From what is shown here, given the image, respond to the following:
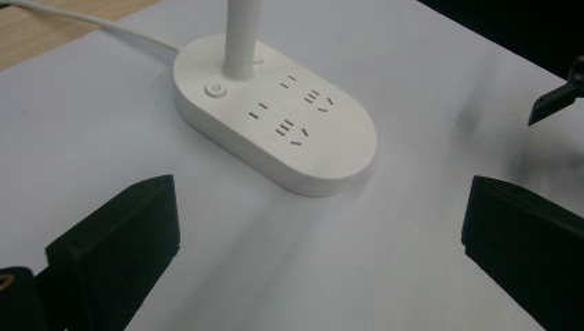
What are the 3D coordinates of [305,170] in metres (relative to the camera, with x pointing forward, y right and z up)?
(0.210, 0.010, -0.004)

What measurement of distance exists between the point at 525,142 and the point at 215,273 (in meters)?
0.361

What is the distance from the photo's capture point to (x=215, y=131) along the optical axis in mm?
229

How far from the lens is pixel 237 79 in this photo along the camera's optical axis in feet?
0.779

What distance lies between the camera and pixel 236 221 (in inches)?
8.32

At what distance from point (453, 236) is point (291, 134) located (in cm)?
16.0

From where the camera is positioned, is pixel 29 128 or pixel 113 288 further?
pixel 29 128

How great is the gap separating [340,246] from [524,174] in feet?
0.752

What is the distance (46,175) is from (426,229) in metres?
0.283

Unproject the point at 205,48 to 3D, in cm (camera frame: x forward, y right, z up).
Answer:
(25.1, -7.2, 9.8)

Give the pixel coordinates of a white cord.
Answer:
[112,25]

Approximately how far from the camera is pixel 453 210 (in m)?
0.262

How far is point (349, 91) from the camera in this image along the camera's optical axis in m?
0.311

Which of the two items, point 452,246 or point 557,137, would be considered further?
point 557,137

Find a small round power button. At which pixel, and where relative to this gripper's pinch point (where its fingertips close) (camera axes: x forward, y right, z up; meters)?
(215, 90), offset (0.114, -0.068, 0.063)

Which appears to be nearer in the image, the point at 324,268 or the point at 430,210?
the point at 324,268

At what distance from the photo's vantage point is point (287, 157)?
0.698 ft

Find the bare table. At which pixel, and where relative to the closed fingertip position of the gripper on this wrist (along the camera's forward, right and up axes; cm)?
(84, 138), offset (10.5, -16.2, 2.6)

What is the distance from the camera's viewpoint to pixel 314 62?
32.3cm

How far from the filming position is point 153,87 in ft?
0.839
